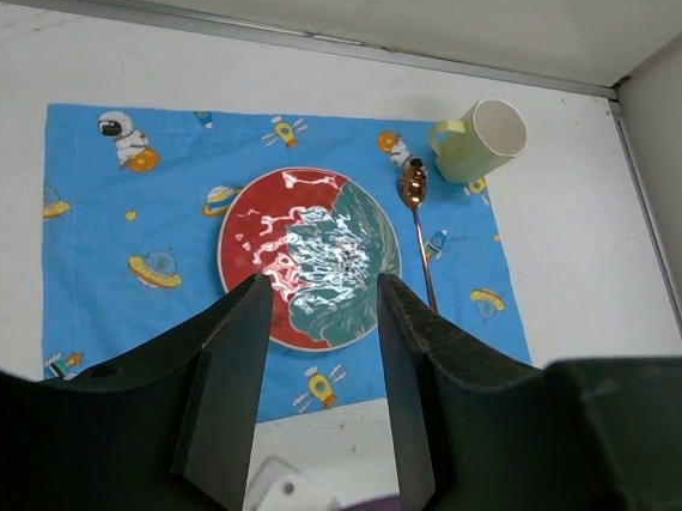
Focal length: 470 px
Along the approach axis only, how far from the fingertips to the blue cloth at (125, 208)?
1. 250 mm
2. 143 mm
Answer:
1
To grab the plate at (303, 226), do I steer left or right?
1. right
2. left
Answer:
2
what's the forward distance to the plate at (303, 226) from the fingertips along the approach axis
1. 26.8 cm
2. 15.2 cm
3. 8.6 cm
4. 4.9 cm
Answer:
1
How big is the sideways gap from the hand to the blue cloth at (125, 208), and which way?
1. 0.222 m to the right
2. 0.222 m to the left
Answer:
2
